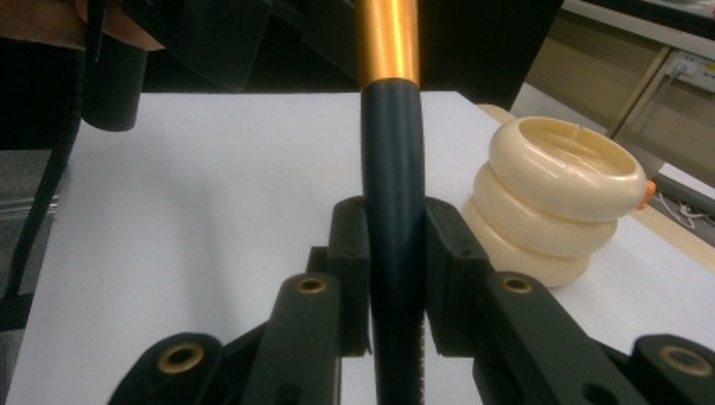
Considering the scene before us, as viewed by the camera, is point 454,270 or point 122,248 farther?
point 122,248

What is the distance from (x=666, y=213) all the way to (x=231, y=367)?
7.430 ft

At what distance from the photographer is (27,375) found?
174 millimetres

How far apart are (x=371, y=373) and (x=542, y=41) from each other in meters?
1.286

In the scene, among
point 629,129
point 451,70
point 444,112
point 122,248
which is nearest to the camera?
point 122,248

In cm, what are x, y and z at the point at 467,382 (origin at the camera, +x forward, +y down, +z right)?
(20.9, 10.3, 6.4)

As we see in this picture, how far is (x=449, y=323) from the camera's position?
74mm

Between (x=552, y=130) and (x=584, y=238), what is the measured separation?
87mm

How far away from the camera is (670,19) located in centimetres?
94.1

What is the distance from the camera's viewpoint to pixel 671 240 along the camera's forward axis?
1.303 feet

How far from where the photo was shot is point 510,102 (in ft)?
4.237

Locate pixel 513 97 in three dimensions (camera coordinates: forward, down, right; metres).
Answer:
(1.284, -0.370, 0.550)

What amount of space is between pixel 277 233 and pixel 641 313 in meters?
0.280

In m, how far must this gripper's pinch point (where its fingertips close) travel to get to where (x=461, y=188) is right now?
0.270

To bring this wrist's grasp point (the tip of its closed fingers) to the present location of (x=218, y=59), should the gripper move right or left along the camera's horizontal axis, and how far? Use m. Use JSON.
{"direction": "left", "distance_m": 0.045}

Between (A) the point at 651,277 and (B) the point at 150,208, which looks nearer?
(B) the point at 150,208

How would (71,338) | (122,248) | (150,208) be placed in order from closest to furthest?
(71,338), (122,248), (150,208)

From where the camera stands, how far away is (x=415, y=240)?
0.271 ft

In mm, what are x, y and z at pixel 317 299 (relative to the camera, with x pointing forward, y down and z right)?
(63, 17, -7)

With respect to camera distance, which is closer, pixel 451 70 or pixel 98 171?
pixel 98 171

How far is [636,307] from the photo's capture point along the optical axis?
277 millimetres

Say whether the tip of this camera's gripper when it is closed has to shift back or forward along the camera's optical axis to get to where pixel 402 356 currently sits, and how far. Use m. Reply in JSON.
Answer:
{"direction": "back", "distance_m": 0.024}

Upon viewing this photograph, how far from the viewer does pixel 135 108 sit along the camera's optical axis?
0.642ft

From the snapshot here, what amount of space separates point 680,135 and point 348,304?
1.708 metres

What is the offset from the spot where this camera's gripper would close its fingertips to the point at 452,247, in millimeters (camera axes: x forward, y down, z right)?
(-41, 2, 10)

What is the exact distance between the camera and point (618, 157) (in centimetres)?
25.8

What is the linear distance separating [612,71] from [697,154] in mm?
421
